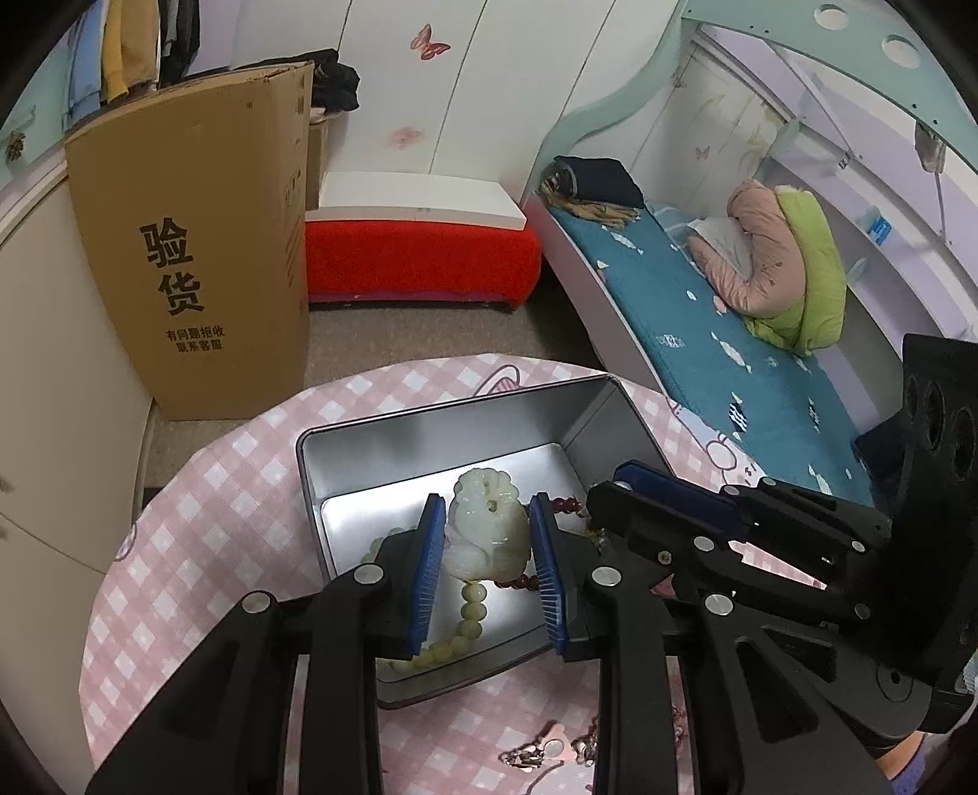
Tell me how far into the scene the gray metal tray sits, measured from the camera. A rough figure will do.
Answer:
~7 inches
